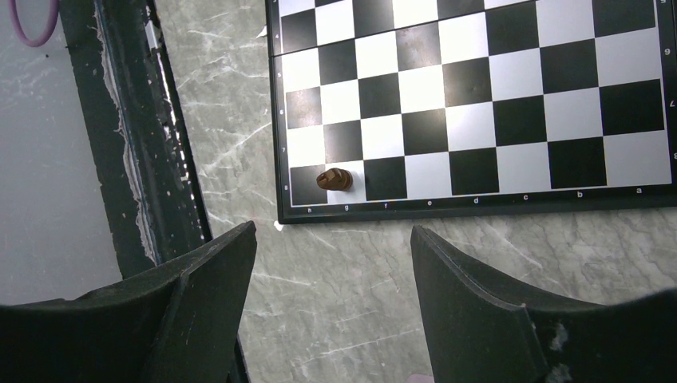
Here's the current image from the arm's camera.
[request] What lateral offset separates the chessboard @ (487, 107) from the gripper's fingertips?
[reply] Right: 10.4 cm
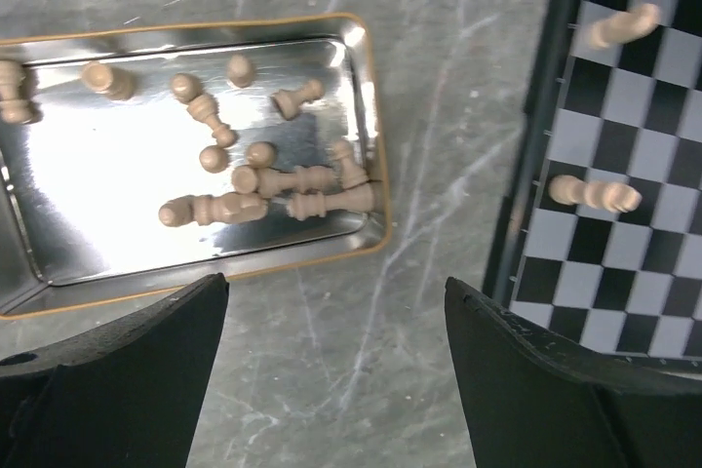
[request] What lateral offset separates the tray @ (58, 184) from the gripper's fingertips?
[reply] Left: 15.0 cm
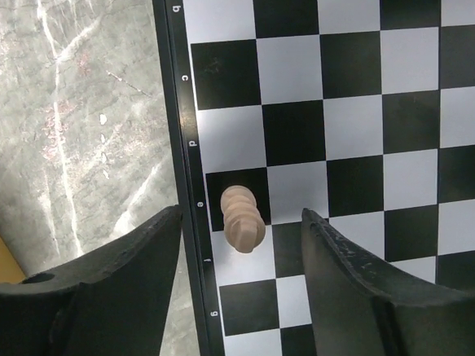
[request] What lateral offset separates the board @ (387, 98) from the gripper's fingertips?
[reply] Right: 7.4 cm
